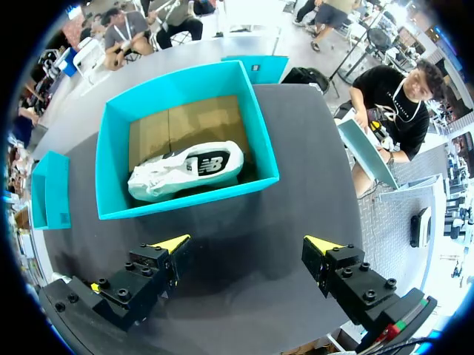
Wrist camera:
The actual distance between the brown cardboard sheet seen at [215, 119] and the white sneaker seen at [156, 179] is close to 9 inches.
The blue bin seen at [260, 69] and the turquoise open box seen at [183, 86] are 29 inches apart.
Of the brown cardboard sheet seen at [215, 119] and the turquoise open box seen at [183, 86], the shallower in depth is the turquoise open box.
